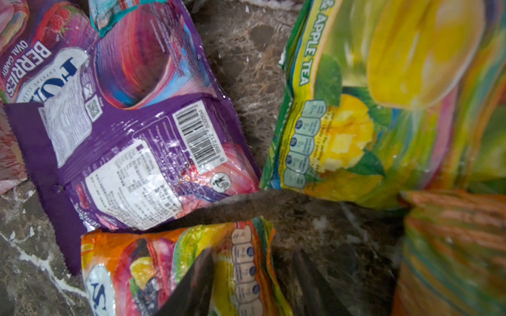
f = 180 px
- which way sideways does the purple packet located at (123, 166) need to go in the picture to line up with the gripper?
- right
- The multicolour fruit packet located at (394, 68) is the destination. Which way should the purple packet located at (123, 166) be pushed: left or right?
- right
- Up or down in the image: which way must the multicolour fruit packet located at (394, 68) move to reach the purple packet located at (123, 166)?
- down
- Would a robot that picked up the multicolour fruit packet located at (394, 68) and carried it to the purple packet located at (123, 166) need to move it farther from the camera or closer to the camera?
- farther
